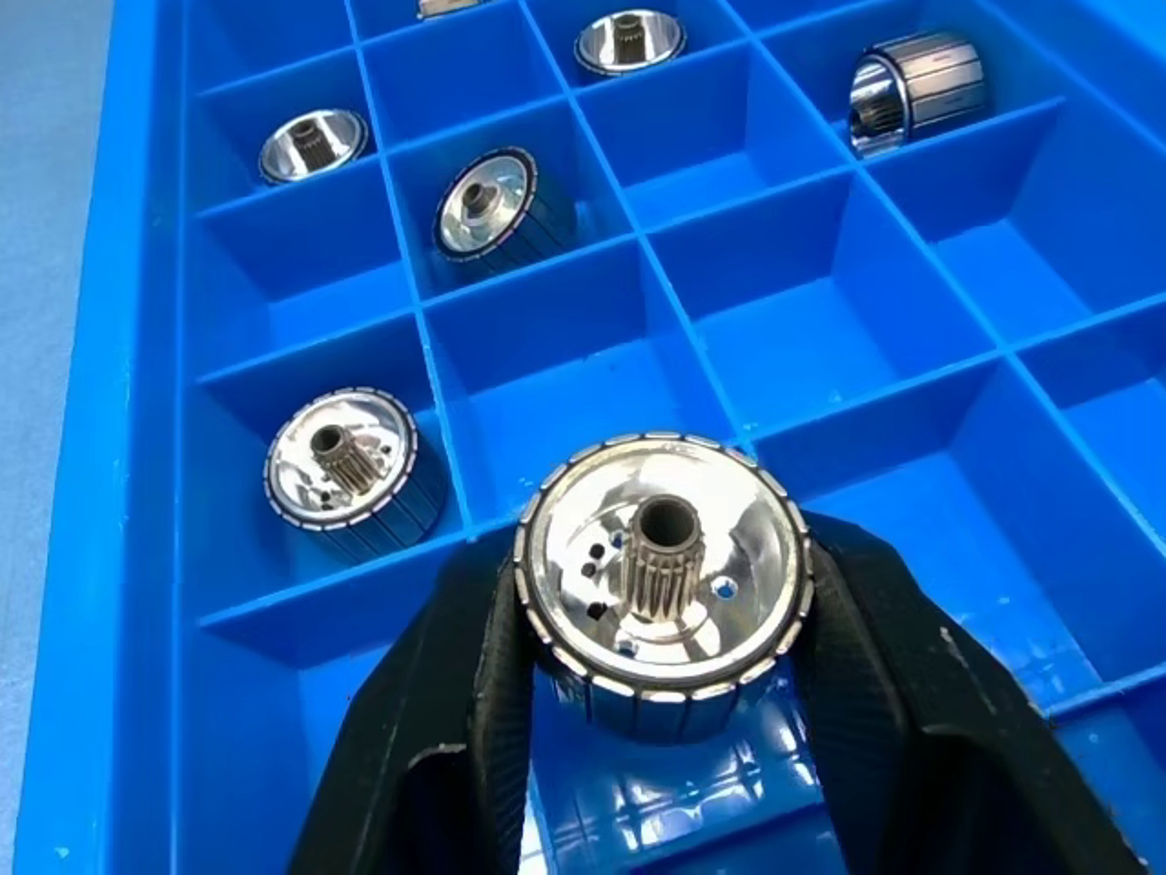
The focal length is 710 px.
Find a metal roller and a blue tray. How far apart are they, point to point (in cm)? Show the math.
Metal roller: at (662, 551), depth ~ 8.2 cm
Blue tray: at (904, 268), depth ~ 14.3 cm
Offset in the image plane ~ 7.4 cm
Depth offset = 14.3 - 8.2 = 6.1 cm
Straight-line distance = sqrt(offset in the image plane**2 + depth offset**2) = sqrt(7.4**2 + 6.1**2) = 9.6 cm
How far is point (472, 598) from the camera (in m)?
0.079
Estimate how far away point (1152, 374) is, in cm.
14.4
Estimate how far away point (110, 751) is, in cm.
8.6
